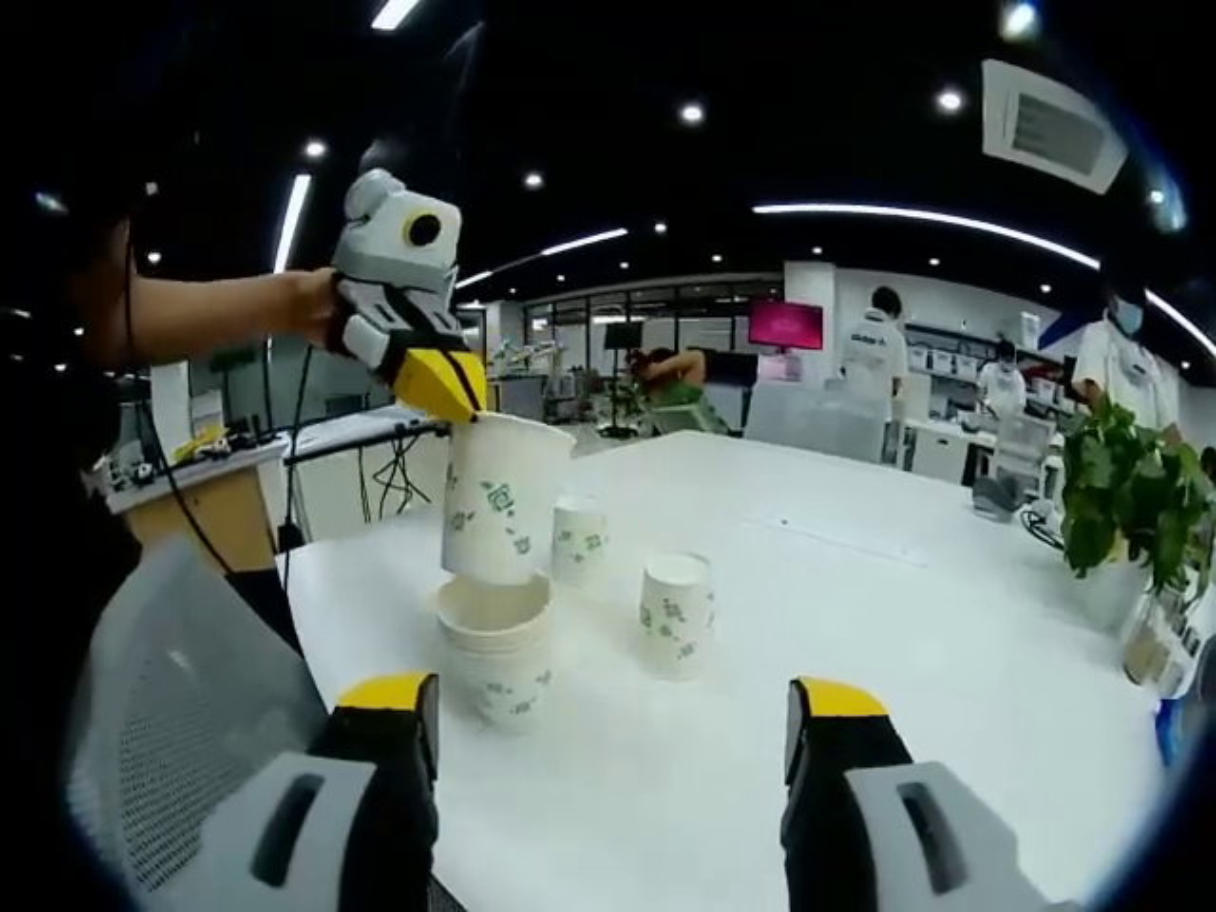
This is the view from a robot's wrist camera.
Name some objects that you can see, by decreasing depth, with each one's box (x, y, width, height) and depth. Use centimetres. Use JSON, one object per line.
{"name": "pink monitor screen", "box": [749, 300, 74, 50], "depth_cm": 274.0}
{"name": "gray mesh chair", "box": [646, 405, 72, 30], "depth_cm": 208.1}

